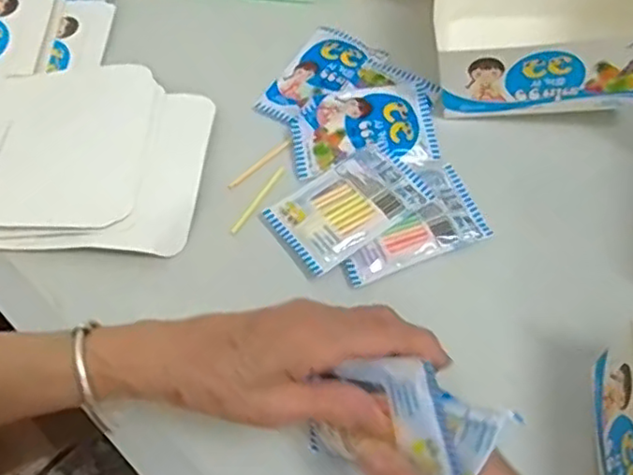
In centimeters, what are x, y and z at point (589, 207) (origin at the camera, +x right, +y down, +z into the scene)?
(19.5, -2.2, 45.5)

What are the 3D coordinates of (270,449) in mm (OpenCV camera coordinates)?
(-27, 125, 375)

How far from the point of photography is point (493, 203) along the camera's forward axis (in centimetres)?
46.6

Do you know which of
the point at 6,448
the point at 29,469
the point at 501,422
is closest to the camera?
the point at 501,422

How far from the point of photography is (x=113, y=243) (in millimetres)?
431

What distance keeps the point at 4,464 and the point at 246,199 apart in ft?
1.815

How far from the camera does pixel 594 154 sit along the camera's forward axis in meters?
0.469

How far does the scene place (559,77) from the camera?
0.434 m

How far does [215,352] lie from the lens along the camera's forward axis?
0.302 m

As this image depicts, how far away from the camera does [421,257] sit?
1.398 feet

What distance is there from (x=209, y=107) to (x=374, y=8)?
7.12 inches

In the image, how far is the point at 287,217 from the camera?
44.0 cm

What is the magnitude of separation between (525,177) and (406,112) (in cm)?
10.0

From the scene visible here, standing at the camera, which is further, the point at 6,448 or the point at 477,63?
the point at 6,448

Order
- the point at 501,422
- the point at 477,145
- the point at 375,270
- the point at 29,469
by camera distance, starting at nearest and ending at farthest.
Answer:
the point at 501,422
the point at 375,270
the point at 477,145
the point at 29,469

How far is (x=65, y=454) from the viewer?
3.317ft

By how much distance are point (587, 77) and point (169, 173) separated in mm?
296

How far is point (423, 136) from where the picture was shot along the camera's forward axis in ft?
1.547

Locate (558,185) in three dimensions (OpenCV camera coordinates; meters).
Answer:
(0.176, -0.038, 0.465)

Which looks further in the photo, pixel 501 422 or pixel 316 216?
pixel 316 216

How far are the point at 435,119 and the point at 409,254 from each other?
0.391 ft

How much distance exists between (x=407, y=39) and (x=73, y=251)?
0.329 meters

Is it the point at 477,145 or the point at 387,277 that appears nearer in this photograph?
the point at 387,277
